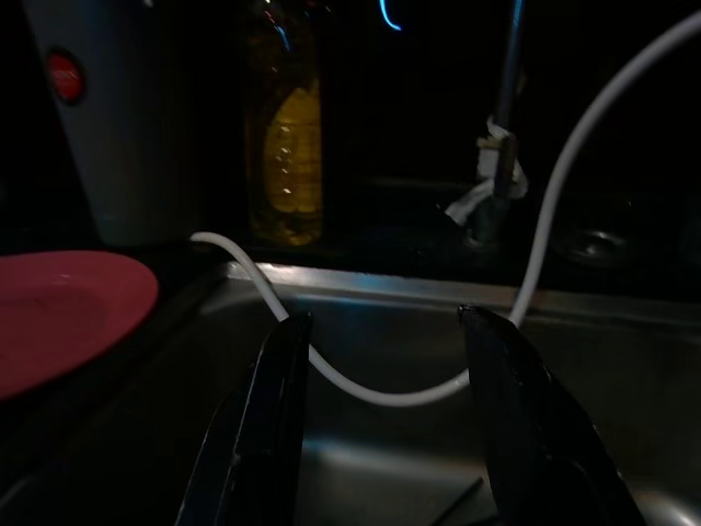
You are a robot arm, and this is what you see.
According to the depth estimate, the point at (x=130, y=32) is 36.2cm from the camera.
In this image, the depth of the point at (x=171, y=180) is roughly 42.3cm.
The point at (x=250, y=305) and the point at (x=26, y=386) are 20.5cm apart.
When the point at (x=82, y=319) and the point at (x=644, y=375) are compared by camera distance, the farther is the point at (x=644, y=375).
